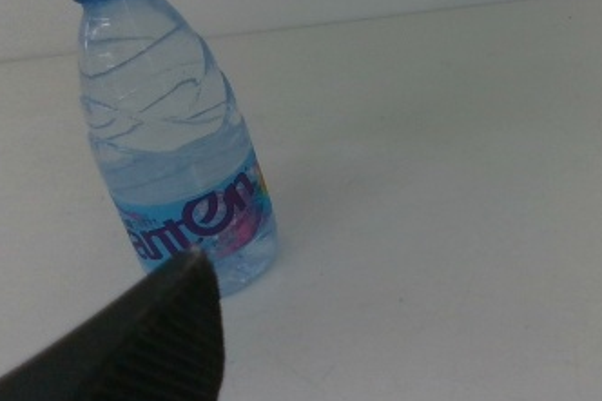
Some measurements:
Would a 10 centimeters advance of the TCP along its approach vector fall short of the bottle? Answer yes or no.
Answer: Yes
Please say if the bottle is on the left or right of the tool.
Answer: The bottle? left.
